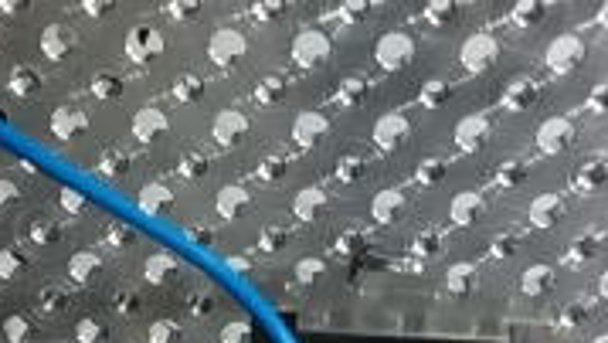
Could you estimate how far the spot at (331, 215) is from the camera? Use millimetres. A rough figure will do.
263 mm
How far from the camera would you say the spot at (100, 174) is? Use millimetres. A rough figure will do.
263 mm
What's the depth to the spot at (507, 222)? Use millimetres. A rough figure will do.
260 mm
